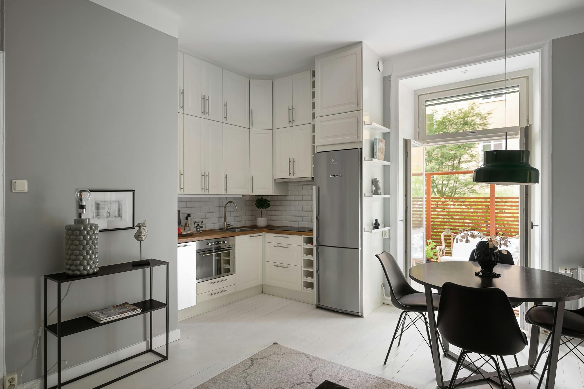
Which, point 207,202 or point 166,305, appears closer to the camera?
point 166,305

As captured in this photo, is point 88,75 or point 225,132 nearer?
point 88,75

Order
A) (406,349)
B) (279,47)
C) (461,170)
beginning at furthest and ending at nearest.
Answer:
(461,170)
(279,47)
(406,349)

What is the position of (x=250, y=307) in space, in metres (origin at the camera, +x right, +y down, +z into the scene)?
(-0.50, 1.36, 4.11)

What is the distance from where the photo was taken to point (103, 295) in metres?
2.67

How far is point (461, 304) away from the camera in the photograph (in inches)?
79.0

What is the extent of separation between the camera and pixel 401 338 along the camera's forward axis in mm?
3210

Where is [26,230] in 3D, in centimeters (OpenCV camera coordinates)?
(-177, 24, 227)

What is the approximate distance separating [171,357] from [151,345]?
25cm

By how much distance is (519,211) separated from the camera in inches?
139

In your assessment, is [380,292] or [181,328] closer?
[181,328]

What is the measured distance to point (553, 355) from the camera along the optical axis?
7.05 feet

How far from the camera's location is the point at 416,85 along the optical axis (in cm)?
435

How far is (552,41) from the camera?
3.23 metres

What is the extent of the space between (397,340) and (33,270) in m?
2.96

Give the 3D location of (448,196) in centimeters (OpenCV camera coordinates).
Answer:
(304, 4, 664)

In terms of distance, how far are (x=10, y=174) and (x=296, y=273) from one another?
3083 millimetres

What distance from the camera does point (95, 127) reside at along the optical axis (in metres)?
2.63

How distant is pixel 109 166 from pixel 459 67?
12.0 feet

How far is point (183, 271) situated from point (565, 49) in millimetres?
4280

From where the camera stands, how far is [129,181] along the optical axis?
2.85 m

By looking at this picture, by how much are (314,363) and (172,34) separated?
10.4ft

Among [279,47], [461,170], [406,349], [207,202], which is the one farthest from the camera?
[461,170]
